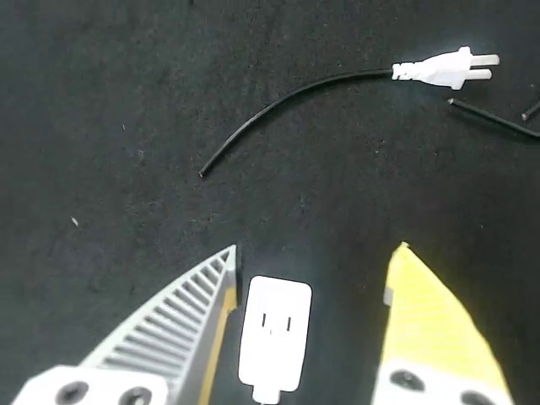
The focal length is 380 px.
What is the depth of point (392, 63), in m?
0.22
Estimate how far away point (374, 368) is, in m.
0.19
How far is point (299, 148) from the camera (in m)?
0.21
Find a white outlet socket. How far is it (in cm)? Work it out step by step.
Location: (275, 333)
Edges: (241, 337), (306, 345)
Size in the image = √((306 − 241)² + (345 − 337)²) = 65 px
Actual size ≈ 2.9 cm
Distance = focal length × actual size ÷ size in the image = 380 × 2.9 ÷ 65 = 17.0 cm
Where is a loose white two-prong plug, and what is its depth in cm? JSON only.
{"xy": [444, 69], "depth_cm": 21.0}
